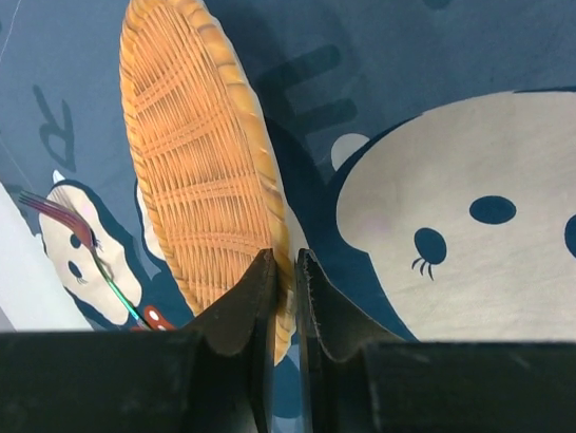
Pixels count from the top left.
What distance is there between the point at <293, 21> and the point at <477, 263>, in mm? Use a full sentence.
Answer:
The Euclidean distance from the point at <293, 21> to the point at <477, 263> measures 126 millimetres.
Tell me the distance from the camera to the point at <394, 43>. (Unit: mm) Use a full sentence.
Answer:
The distance from the camera to the point at <394, 43> is 152 millimetres.
From this vantage point, how far off is the point at <119, 127>, in mm? Use a full sentence.
Answer:
The depth of the point at <119, 127> is 262 millimetres.
Along the viewing direction, how far away is the point at <293, 21>, in mm? Use a full sentence.
Answer:
The estimated depth of the point at <293, 21> from the camera is 169 millimetres.
Out of the point at <477, 263> and the point at <168, 105>, which is closer in? Use a full sentence.
Answer:
Between the point at <477, 263> and the point at <168, 105>, the one more in the foreground is the point at <477, 263>.
I want to know how far the point at <337, 207> is from the camera. (Unit: mm) Use a full sentence.
Answer:
In camera coordinates, the point at <337, 207> has a depth of 196 millimetres.
